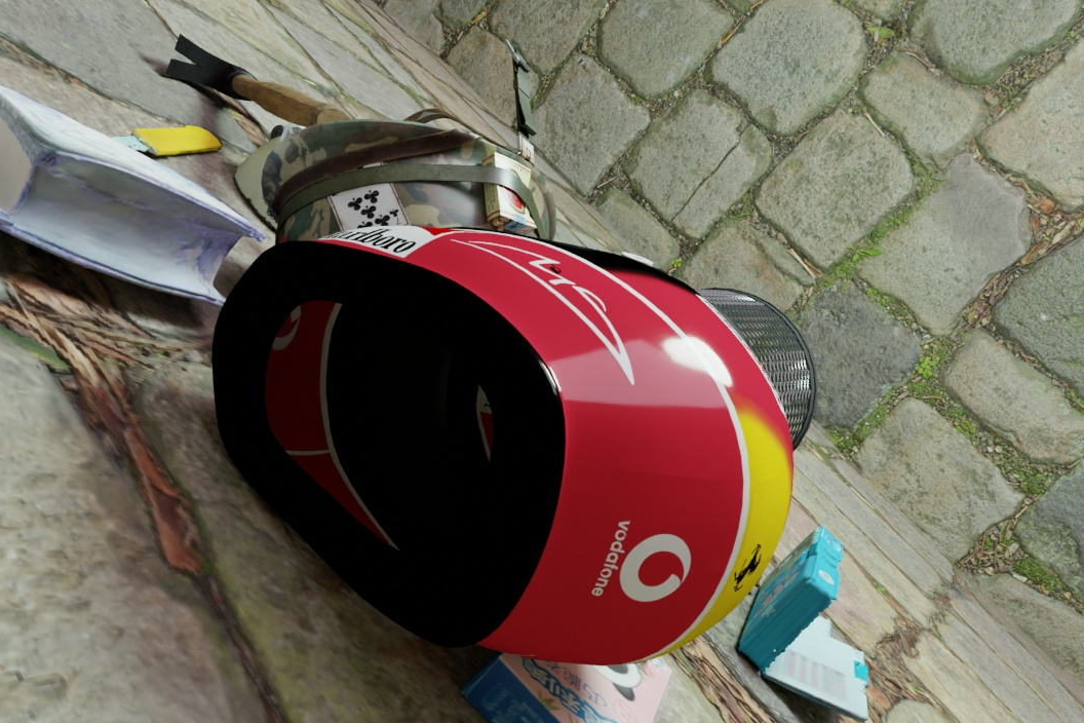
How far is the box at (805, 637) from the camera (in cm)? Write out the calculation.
Edges: (821, 526), (862, 721)
True size across the line of sight ≈ 18.2 cm
Apparent size = sqrt((862 - 821)^2 + (721 - 526)^2) = 199 px
Focal length ≈ 940 px
Depth = focal length * true size / apparent size = 940 * 18.2 / 199 = 86.0 cm
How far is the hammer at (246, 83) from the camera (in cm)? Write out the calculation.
Edges: (176, 39), (348, 119)
True size across the line of sight ≈ 17.1 cm
Apparent size = sqrt((348 - 176)^2 + (119 - 39)^2) = 190 px
Depth = focal length * true size / apparent size = 940 * 17.1 / 190 = 84.6 cm
